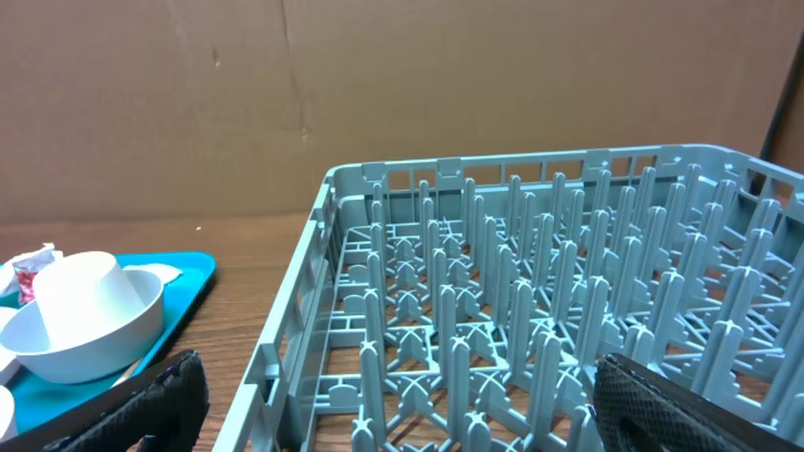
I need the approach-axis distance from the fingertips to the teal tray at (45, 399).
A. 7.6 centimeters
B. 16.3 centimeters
B
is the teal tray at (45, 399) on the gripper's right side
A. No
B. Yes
A
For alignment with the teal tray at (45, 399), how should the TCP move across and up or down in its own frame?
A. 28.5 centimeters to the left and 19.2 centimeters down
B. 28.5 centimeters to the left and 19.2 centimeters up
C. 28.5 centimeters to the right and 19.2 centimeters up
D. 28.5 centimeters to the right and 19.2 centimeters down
A
